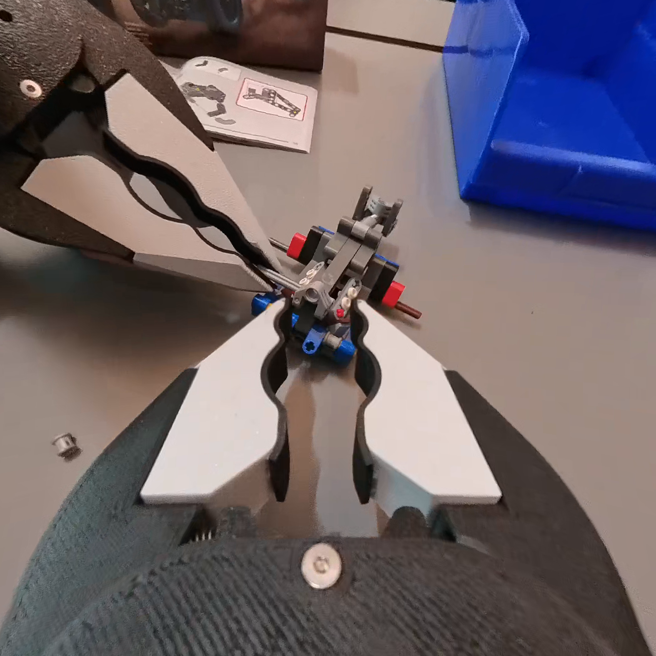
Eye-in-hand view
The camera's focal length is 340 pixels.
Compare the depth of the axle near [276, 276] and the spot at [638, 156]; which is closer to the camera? axle near [276, 276]
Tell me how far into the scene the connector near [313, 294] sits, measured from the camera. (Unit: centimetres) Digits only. 15.7
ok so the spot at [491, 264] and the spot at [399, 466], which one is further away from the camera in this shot spot at [491, 264]
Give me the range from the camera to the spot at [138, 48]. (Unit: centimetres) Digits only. 13.6
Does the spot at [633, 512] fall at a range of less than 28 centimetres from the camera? yes
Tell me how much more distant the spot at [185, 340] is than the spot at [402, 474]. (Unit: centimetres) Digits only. 11.5
